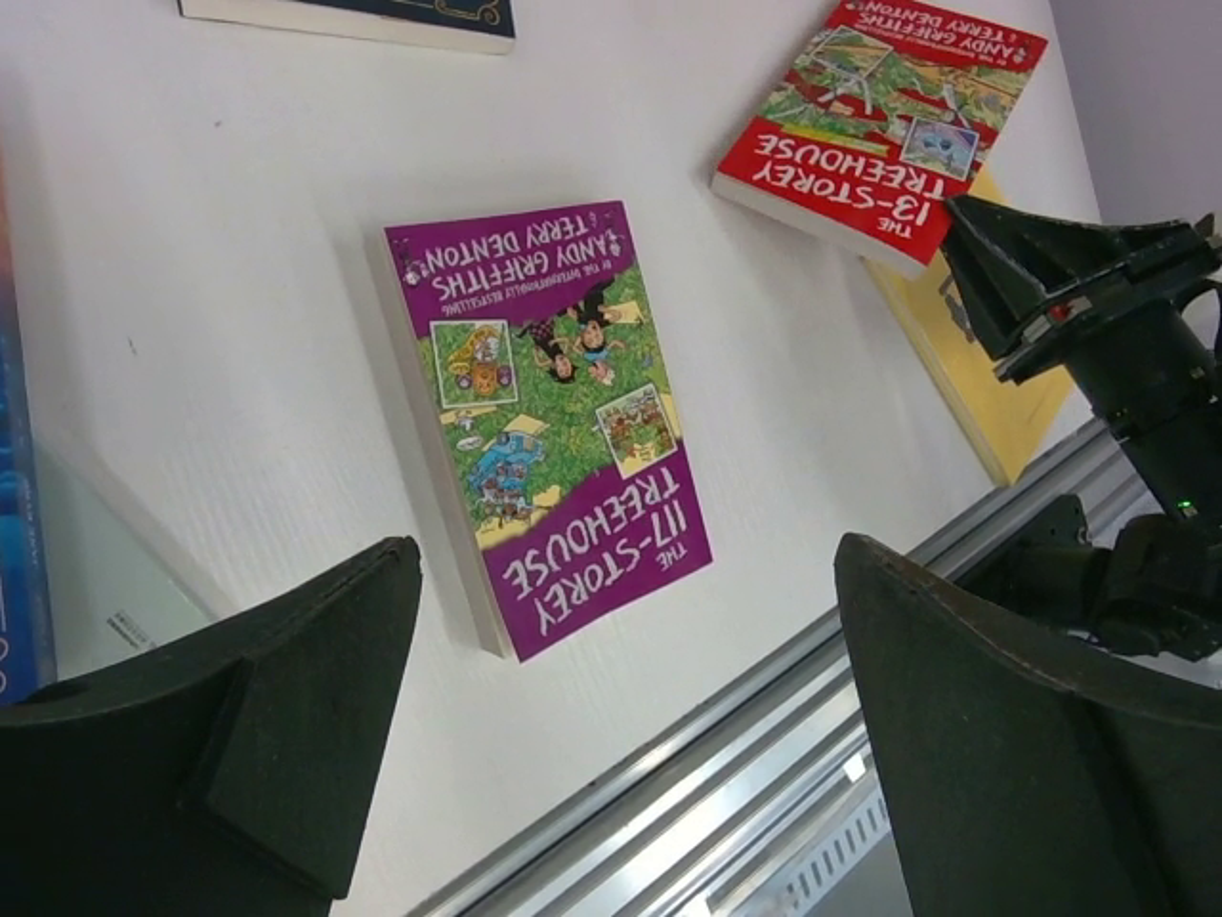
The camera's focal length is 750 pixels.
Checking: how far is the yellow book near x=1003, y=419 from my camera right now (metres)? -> approx. 0.562 m
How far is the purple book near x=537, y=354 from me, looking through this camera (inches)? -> approx. 13.8 in
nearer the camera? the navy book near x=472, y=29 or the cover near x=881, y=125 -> the navy book
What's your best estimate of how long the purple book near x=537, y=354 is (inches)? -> approx. 7.6 in
